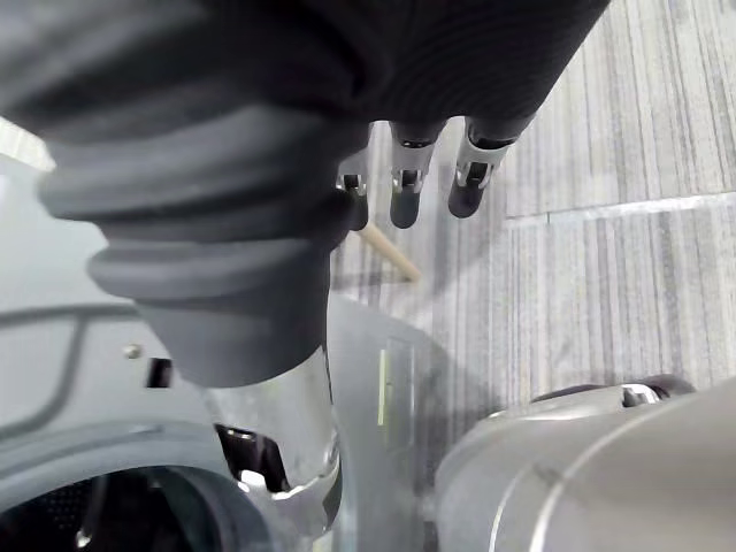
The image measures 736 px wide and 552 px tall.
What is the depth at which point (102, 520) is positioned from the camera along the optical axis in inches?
7.00

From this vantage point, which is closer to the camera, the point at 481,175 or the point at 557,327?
the point at 481,175

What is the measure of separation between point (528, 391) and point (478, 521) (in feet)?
1.455

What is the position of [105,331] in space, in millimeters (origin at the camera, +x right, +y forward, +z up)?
(-124, 175, -22)

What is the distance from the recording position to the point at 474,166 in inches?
5.64

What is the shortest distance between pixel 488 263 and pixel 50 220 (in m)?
0.529

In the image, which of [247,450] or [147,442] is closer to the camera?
[247,450]

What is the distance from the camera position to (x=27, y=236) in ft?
0.493

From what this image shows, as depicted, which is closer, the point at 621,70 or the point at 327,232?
the point at 327,232

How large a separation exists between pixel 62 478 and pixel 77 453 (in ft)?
0.037

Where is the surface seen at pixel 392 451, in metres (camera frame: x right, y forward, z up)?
(0.048, 0.467, -0.217)

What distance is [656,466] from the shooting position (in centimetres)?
9.4

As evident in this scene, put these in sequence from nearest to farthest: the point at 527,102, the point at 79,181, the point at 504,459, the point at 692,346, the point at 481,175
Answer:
the point at 79,181, the point at 527,102, the point at 504,459, the point at 481,175, the point at 692,346

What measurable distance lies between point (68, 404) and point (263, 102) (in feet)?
0.623

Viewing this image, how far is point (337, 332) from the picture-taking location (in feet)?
1.183

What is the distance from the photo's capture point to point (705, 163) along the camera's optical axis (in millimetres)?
457

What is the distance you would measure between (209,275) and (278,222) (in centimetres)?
1.2

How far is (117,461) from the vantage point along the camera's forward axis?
18.3 cm

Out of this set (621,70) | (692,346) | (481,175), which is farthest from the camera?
(621,70)

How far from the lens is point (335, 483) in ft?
0.261

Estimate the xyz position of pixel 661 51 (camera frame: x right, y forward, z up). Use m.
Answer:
(0.449, 0.508, 0.347)

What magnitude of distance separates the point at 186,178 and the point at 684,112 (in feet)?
2.243

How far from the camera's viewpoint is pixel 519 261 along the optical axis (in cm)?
53.7
